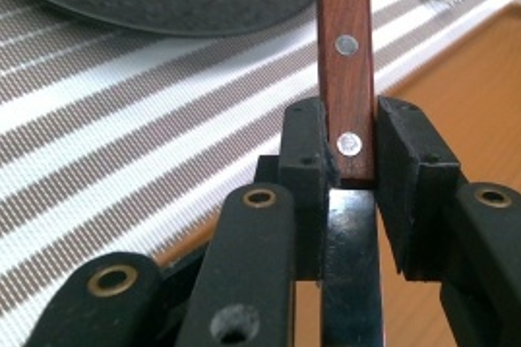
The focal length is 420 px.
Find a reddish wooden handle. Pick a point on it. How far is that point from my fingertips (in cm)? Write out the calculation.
Where the fingertips would meet: at (343, 135), depth ≈ 11.2 cm
Reddish wooden handle: at (343, 6), depth ≈ 10.3 cm
Ahead = object depth − fingertip depth = 10.3 − 11.2 = -0.9 cm
Right of the fingertips ≈ -0.1 cm
Down from the fingertips ≈ -3.2 cm
Straight-line distance = √(ahead² + right² + down²) = √((-0.9)² + (-0.1)² + (-3.2)²) = 3.3 cm
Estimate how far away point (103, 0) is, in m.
0.17
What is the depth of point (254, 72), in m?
0.21
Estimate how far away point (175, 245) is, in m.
0.16
